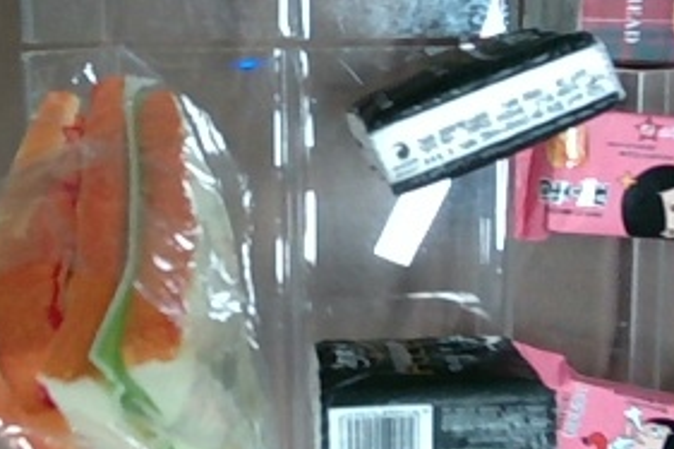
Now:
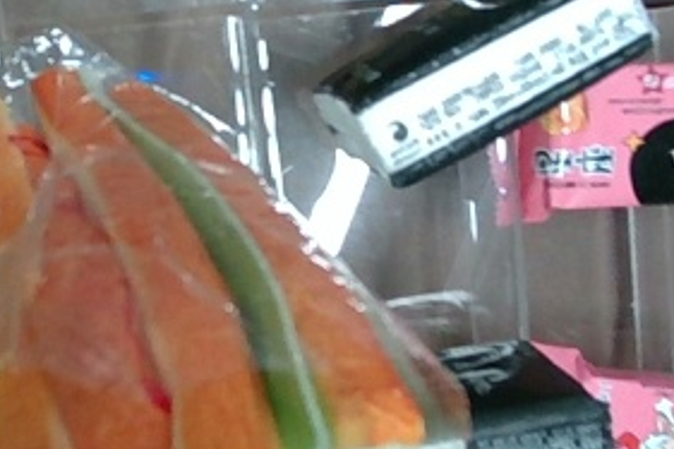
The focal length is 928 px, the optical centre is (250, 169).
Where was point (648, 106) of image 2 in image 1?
[643, 152]
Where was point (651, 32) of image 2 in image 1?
[617, 91]
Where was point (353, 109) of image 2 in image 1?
[368, 129]
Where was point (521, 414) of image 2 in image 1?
[480, 390]
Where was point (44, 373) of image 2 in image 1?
moved
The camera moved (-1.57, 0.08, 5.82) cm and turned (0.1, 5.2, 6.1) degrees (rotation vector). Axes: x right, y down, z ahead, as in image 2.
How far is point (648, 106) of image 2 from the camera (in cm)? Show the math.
Same point in image 1: (643, 152)
Lens distortion: small
Without the rotation = (643, 152) rotated by (-0.1, -5.2, -6.1) degrees = (543, 118)
Parallax in x = 543 - 648 = -105 px
Pixels from centre = 543 - 250 = 293 px
Depth = (focal length × move right - pixels from centre × move ahead) / parallax = (928 × (-1.57) - 293 × 5.82) / (-105) = (-1456.96 - 1705.26) / (-105) = -3162.22 / (-105) = 30.1 cm
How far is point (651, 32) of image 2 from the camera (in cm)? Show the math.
Same point in image 1: (617, 91)
Lens distortion: small
Without the rotation = (617, 91) rotated by (-0.1, -5.2, -6.1) degrees = (513, 62)
Parallax in x = 513 - 651 = -138 px
Pixels from centre = 513 - 250 = 263 px
Depth = (focal length × move right - pixels from centre × move ahead) / parallax = (928 × (-1.57) - 263 × 5.82) / (-138) = (-1456.96 - 1530.66) / (-138) = -2987.62 / (-138) = 21.6 cm
